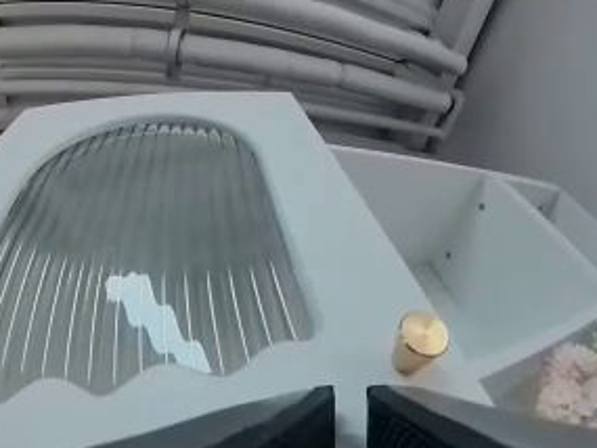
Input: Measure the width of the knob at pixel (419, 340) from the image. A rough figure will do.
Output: 0.02 metres
